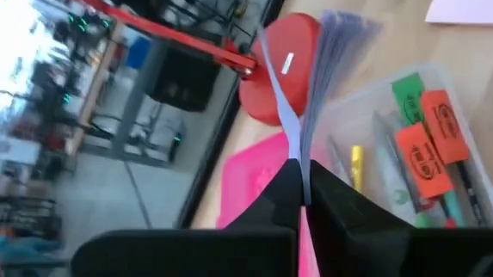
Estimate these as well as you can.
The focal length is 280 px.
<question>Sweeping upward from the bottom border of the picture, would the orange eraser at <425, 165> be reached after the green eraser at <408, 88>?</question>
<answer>no</answer>
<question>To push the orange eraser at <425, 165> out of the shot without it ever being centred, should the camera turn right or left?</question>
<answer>left</answer>
